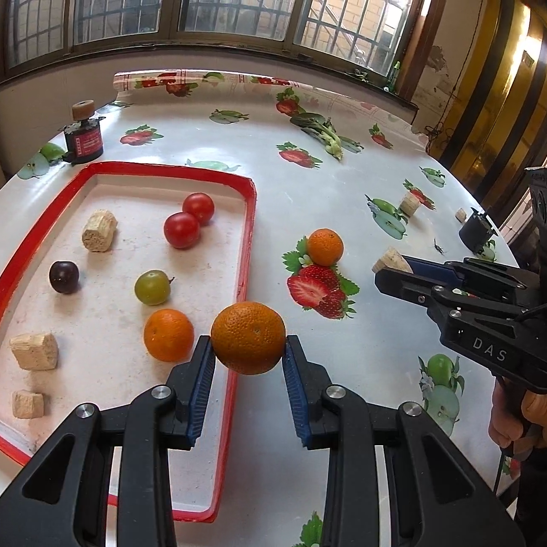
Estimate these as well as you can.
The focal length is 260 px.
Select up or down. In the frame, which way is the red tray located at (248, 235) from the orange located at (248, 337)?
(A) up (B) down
A
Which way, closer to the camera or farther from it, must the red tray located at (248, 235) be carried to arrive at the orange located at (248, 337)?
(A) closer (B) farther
A
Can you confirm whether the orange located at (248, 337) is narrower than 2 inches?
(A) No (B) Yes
B
